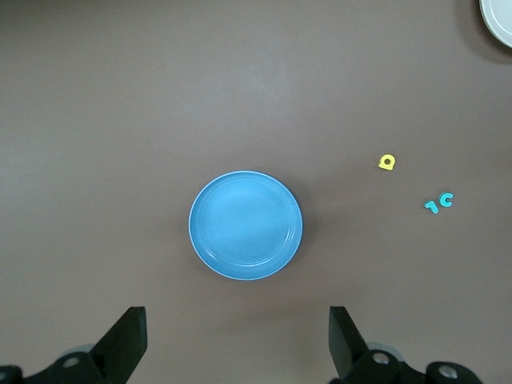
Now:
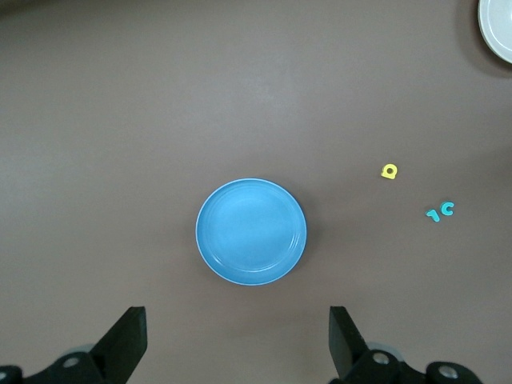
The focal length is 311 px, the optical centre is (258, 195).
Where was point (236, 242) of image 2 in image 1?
[230, 236]
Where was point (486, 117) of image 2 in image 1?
[486, 105]
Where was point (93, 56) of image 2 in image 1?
[79, 45]
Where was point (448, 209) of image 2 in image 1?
[447, 200]
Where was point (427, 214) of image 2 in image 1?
[426, 205]
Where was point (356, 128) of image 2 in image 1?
[352, 118]
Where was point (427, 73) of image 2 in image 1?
[426, 59]
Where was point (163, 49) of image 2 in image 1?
[152, 37]
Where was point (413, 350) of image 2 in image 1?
[411, 344]
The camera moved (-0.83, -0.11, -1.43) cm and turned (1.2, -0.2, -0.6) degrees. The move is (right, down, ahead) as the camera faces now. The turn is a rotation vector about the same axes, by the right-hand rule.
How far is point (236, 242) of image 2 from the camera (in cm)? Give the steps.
Match in image 1: (230, 236)
Lens distortion: small
Corrected for the turn = (230, 236) rotated by (-1.2, 0.2, 0.6) degrees = (231, 242)
Disparity in x = 231 - 236 = -5 px, too small to triangulate
Estimated depth ≈ 57.7 cm
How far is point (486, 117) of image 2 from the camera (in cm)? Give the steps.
Match in image 1: (486, 105)
Lens distortion: small
Corrected for the turn = (486, 105) rotated by (-1.2, 0.2, 0.6) degrees = (487, 114)
Disparity in y = 114 - 117 = -3 px, too small to triangulate
Estimated depth ≈ 53.3 cm
